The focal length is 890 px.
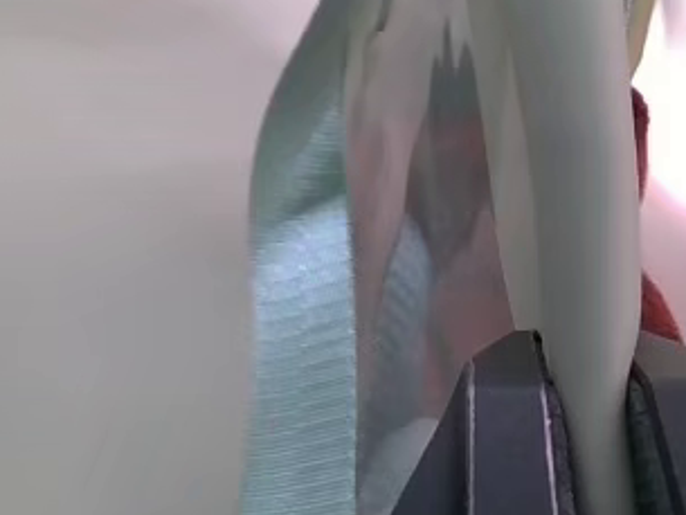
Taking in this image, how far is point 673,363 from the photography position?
0.073 m

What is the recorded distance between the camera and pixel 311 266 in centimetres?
16.6

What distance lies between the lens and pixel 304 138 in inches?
7.18

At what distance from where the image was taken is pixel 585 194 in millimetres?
81

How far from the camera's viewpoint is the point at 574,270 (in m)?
0.078

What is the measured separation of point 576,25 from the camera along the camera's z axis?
0.090m

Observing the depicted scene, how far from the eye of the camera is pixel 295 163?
182mm
